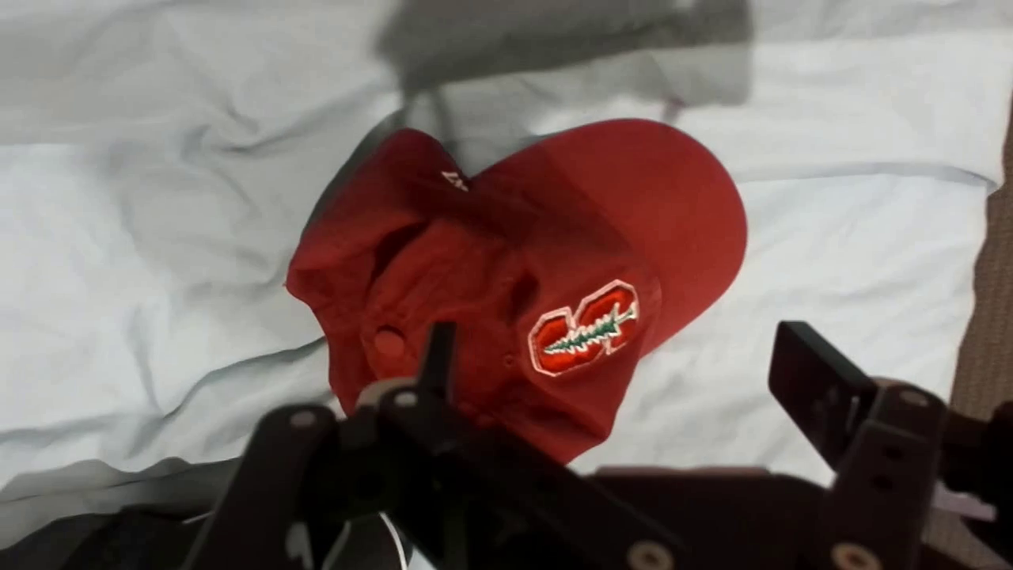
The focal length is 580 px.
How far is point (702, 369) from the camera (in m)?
0.357
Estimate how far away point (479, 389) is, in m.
0.277
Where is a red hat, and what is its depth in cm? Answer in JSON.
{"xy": [571, 252], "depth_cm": 23.9}
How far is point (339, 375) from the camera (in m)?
0.322
